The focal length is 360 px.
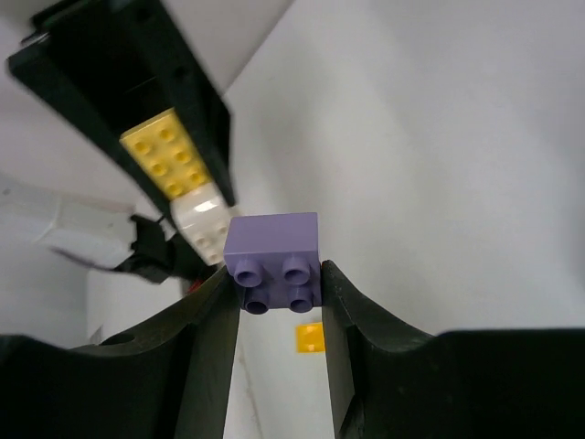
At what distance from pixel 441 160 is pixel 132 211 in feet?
2.54

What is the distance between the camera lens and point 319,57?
51.1 centimetres

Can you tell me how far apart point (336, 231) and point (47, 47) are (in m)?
0.32

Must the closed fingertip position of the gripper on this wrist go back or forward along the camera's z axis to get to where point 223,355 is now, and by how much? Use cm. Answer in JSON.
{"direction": "back", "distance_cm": 4.1}

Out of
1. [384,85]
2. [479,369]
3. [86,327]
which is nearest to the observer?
[479,369]

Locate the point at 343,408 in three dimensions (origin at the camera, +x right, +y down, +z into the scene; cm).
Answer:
(1.1, 4.2, 8.2)

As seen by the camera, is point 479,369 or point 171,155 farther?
point 171,155

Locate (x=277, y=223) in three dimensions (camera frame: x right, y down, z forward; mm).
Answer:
(-6, 1, 130)

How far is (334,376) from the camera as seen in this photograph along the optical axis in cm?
10.1

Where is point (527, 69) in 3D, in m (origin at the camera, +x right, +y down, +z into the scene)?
(0.202, -0.132, 0.309)

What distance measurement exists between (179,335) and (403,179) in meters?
0.34

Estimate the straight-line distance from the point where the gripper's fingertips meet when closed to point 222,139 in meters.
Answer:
0.13

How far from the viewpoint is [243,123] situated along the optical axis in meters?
0.62

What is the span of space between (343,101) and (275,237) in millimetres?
376

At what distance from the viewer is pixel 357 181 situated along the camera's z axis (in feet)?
1.37

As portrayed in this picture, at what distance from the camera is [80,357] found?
0.04 metres

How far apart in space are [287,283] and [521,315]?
23.7cm

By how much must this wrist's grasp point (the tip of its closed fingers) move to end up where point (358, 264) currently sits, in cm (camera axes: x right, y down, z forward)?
(7.6, 2.7, 24.6)

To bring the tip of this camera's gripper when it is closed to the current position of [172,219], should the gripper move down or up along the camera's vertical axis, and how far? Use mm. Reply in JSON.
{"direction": "up", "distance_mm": 21}

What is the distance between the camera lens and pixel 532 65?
307 mm

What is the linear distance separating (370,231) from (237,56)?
1.466 ft

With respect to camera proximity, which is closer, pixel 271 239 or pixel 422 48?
pixel 271 239

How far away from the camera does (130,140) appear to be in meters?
0.20

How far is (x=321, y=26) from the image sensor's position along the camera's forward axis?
521mm

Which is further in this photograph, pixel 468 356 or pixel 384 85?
pixel 384 85

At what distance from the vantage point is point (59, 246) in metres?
0.45

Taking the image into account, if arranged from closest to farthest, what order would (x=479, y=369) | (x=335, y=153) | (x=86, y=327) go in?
(x=479, y=369)
(x=335, y=153)
(x=86, y=327)
